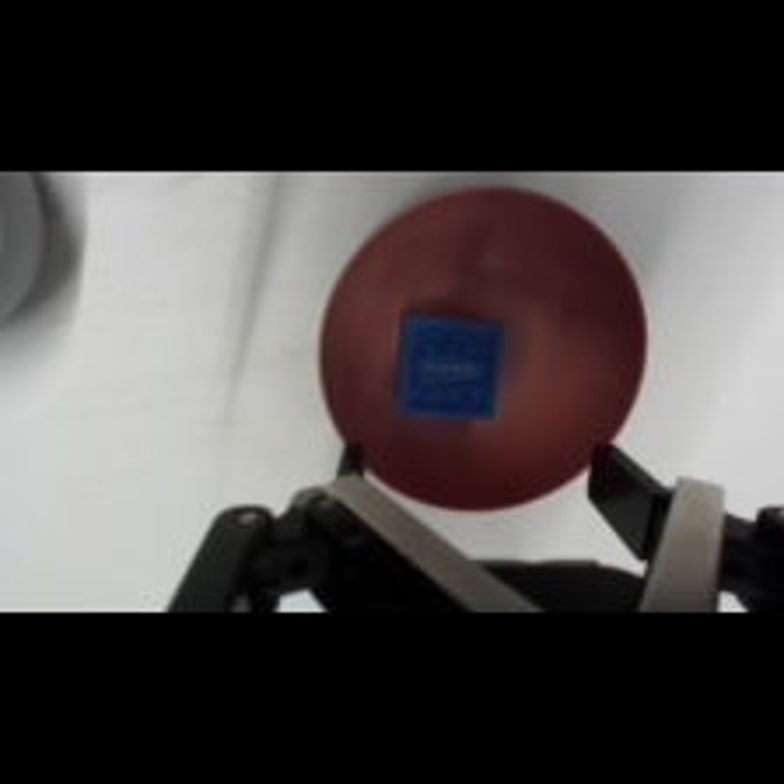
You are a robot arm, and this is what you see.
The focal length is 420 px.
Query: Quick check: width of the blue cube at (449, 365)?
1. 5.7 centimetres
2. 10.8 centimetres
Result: 1
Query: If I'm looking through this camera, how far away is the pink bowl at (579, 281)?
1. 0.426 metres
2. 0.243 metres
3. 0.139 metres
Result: 2
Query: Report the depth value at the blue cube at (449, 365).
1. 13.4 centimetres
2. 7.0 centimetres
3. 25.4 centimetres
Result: 3
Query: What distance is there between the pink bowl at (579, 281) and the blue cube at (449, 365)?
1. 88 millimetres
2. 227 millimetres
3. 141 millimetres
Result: 1
